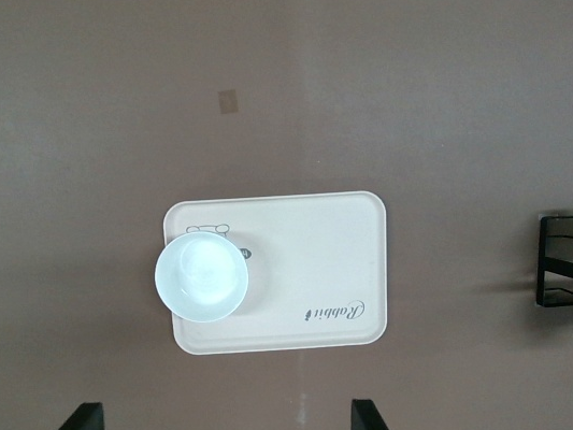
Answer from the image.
width (the bowl @ 201,276): 0.121m
the bowl @ 201,276 observed depth: 0.575m
line length the tray @ 323,262 to the bowl @ 201,276: 0.172m
